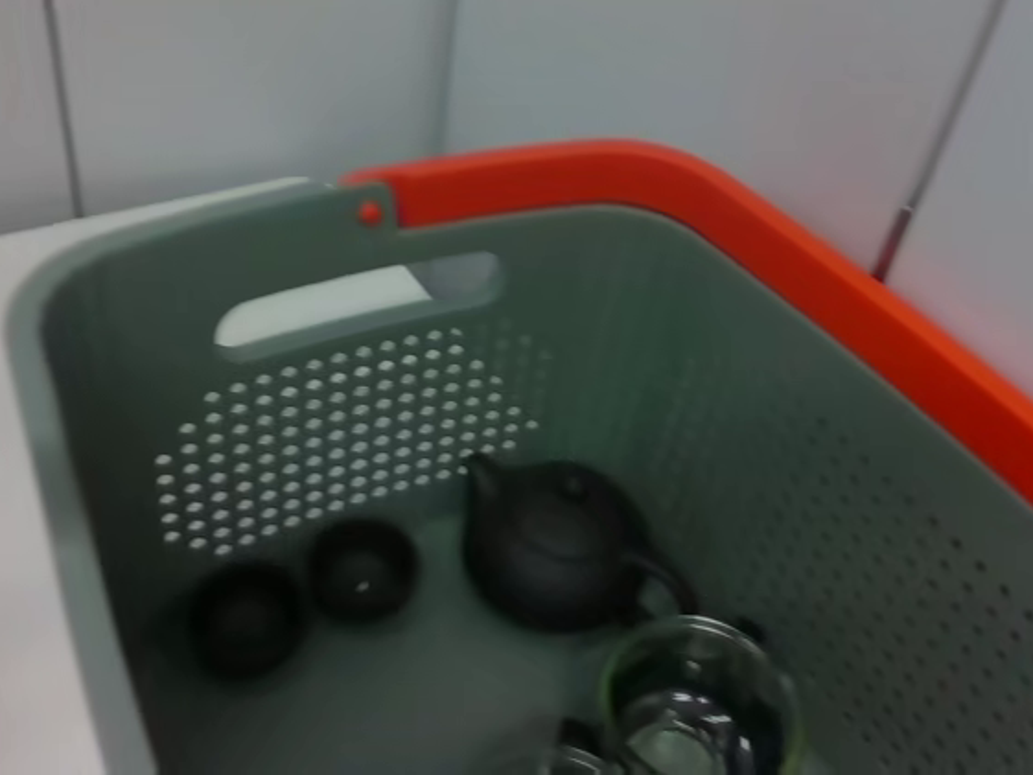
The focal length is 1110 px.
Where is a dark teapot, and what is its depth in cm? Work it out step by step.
Location: (558, 553)
Edges: (464, 543), (649, 543)
Span in pixels = 649 - 464 = 185 px
Physical span ≈ 7.8 cm
Distance from the camera = focal length · physical span / span in pixels = 1110 · 7.8 / 185 = 46.8 cm
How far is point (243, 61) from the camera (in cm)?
64.6
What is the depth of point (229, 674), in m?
0.443
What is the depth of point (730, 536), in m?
0.462
